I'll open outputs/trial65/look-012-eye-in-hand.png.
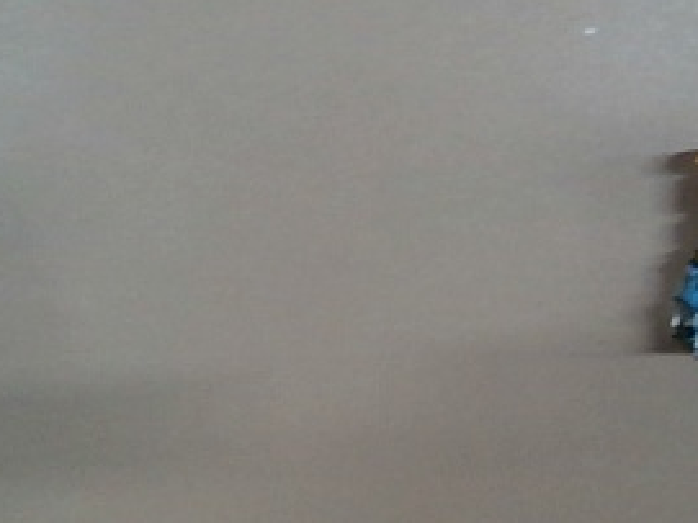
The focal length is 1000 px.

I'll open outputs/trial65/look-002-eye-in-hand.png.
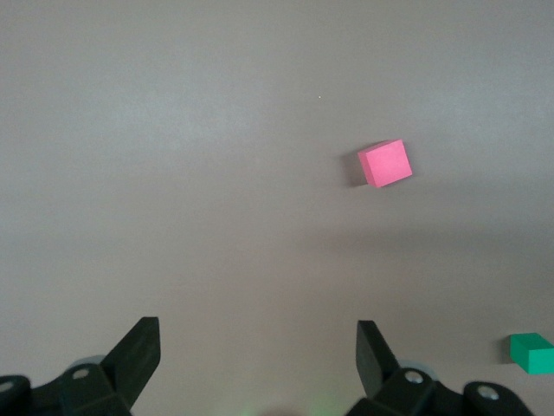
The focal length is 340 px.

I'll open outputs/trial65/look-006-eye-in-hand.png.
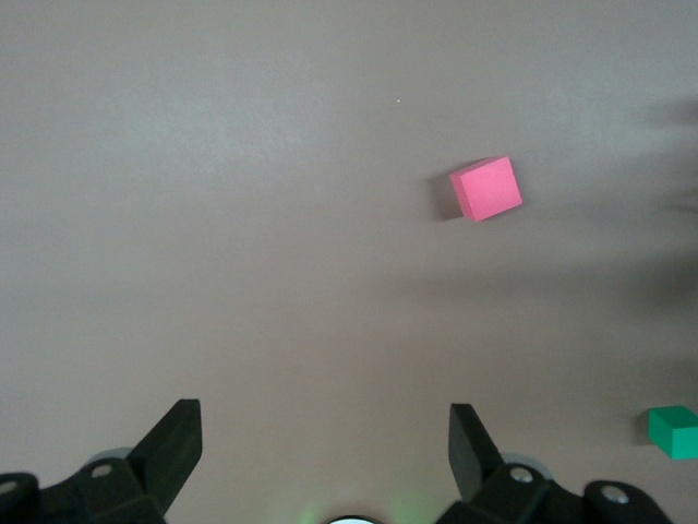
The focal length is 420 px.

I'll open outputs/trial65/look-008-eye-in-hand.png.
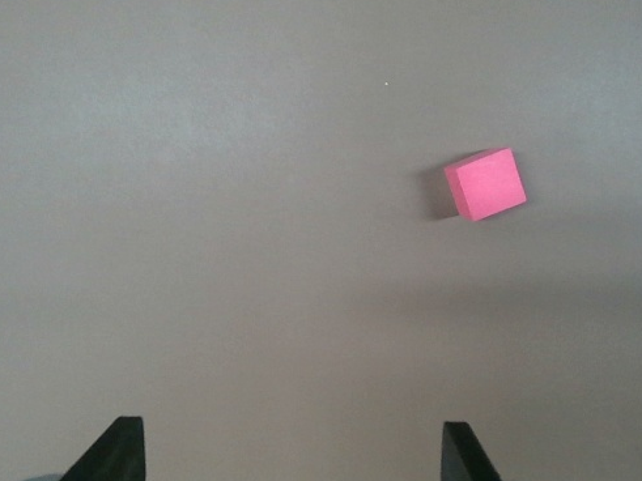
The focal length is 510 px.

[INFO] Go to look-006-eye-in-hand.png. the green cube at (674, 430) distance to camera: 57.7 cm
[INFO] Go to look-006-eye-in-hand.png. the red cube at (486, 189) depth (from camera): 49.4 cm
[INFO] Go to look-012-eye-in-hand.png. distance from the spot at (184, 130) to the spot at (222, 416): 10.9 cm
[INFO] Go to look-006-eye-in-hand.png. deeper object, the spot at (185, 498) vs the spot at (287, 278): The spot at (185, 498)
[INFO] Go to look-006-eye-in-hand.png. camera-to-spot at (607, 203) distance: 55.4 cm
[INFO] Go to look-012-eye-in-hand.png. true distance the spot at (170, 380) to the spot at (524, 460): 14.2 cm
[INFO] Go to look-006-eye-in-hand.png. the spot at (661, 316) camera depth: 58.8 cm
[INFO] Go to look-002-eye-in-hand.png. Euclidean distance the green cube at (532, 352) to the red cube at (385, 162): 43.8 cm
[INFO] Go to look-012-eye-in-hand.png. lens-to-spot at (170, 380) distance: 38.7 cm
